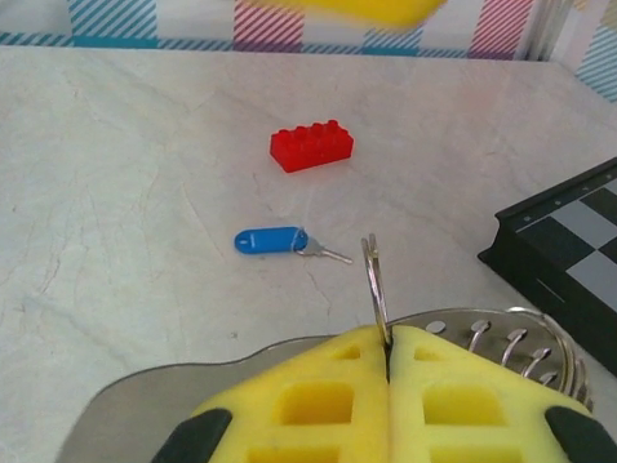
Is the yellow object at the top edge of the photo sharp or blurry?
It looks blurry.

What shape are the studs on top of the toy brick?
The studs are round, like short cylinders.

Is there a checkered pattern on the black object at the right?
Yes, it has a checkered pattern on its top.

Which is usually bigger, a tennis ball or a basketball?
A basketball is bigger than a tennis ball.

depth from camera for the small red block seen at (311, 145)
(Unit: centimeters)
approx. 42 cm

